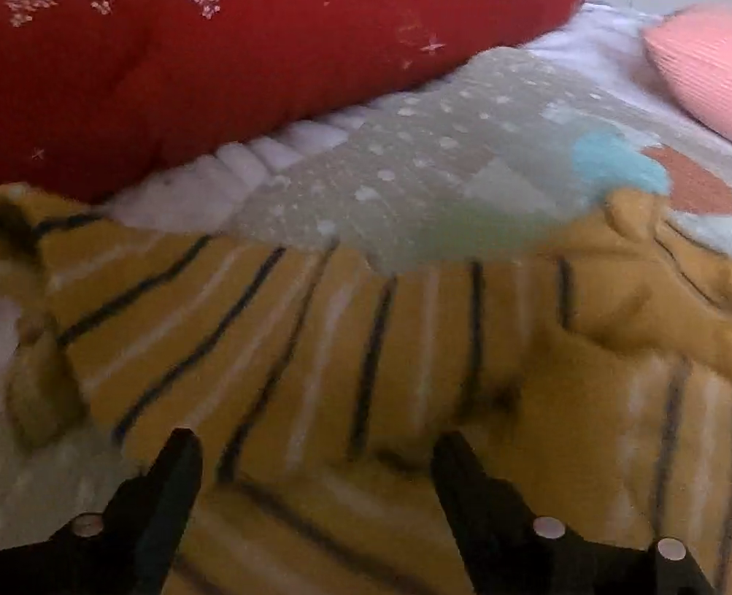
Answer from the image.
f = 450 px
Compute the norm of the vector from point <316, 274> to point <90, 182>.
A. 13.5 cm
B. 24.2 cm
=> B. 24.2 cm
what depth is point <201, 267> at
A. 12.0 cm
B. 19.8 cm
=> B. 19.8 cm
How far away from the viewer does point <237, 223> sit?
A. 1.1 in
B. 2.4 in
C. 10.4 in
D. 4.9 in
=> C. 10.4 in
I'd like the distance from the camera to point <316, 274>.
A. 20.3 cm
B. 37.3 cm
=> A. 20.3 cm
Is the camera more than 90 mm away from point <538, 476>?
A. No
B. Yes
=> B. Yes
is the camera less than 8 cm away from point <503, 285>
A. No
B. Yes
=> A. No
